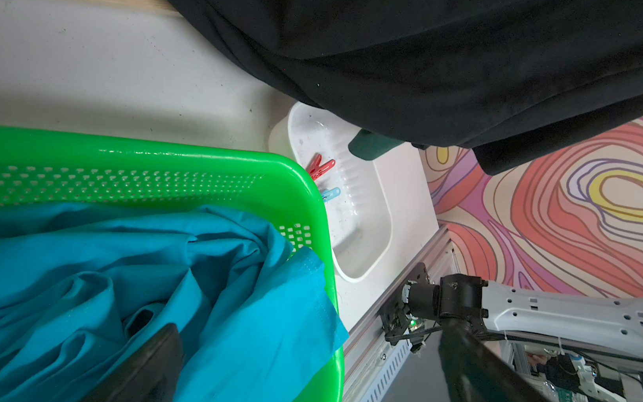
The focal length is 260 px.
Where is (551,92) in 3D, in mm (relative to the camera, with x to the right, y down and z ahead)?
(179, -80, 213)

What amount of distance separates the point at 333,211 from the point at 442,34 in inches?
10.81

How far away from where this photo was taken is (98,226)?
0.182 metres

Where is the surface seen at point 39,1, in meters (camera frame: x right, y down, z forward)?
(-0.246, -0.163, 0.210)

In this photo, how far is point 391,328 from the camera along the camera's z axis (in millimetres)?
498

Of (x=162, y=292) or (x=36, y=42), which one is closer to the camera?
(x=162, y=292)

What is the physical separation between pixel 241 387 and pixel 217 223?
0.392 ft

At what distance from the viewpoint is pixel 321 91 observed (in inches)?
11.08

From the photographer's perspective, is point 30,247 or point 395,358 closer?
point 30,247

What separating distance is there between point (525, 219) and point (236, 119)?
695 millimetres

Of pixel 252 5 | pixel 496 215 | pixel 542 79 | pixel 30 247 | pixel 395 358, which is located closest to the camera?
pixel 30 247

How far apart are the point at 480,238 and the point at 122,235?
2.617 ft

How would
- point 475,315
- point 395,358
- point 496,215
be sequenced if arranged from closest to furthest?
point 475,315, point 395,358, point 496,215

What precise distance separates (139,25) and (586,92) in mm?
414

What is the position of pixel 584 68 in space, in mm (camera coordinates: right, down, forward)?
(193, -92, 201)

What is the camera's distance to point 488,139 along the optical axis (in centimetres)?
24.8

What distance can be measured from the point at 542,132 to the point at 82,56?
43.5 cm

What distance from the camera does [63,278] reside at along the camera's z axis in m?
0.163

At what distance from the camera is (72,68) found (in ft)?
0.731

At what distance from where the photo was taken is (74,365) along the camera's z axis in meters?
0.140

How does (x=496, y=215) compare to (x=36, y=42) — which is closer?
(x=36, y=42)

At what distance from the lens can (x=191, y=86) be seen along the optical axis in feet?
0.983

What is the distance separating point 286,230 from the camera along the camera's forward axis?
0.307 meters
